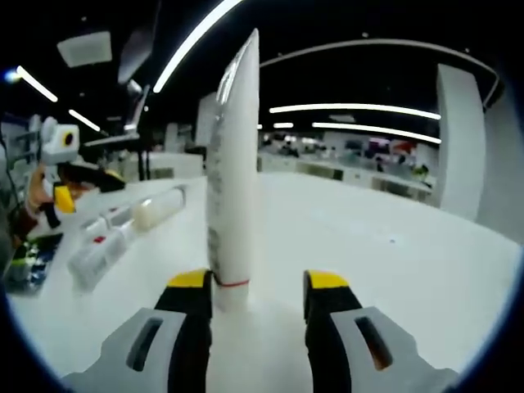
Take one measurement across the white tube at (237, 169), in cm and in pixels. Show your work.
Real size ≈ 2.5 cm
Endpoints: (208, 169), (255, 169)
Apparent size = 255 - 208 = 47 px
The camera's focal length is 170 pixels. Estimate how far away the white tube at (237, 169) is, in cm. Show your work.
Depth = focal length × real size / apparent size = 170 × 2.5 / 47 = 9.0 cm
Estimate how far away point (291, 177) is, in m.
0.847
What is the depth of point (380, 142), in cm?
374.4
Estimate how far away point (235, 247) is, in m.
0.095
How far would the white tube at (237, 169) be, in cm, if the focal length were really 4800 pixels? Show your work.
Depth = focal length × real size / apparent size = 4800 × 2.5 / 47 = 255.3 cm
